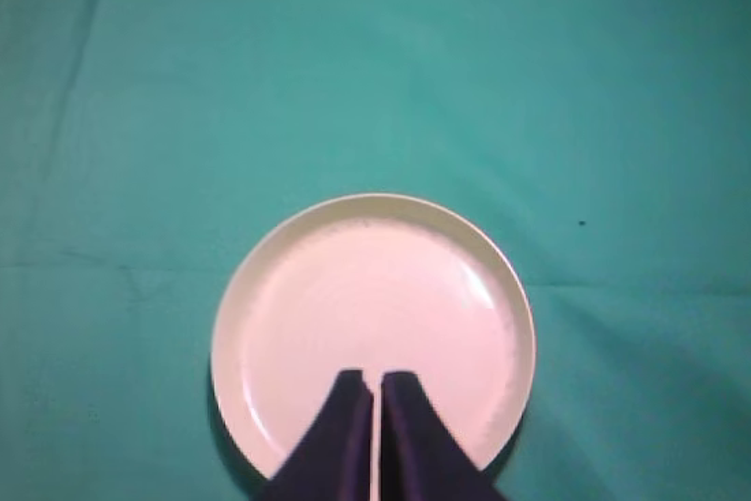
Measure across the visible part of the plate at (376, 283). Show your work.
True span ~ 18.9 cm
Edge pixels: (220, 413), (521, 284)
Span in pixels = sqrt((521 - 220)**2 + (413 - 284)**2) = 327 px
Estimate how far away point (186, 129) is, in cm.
52.2
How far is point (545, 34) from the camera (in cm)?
51.8
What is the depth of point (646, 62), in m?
0.494
